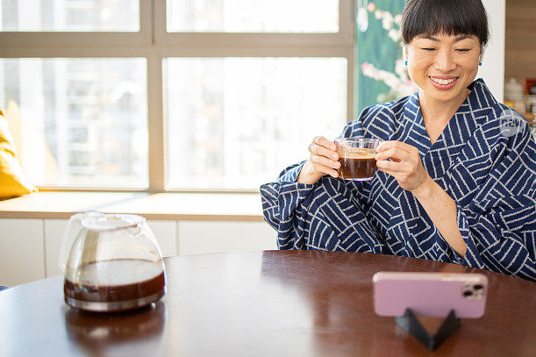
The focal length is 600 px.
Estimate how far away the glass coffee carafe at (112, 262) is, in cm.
93.9
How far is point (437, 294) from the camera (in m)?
0.855
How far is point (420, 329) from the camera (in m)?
0.848
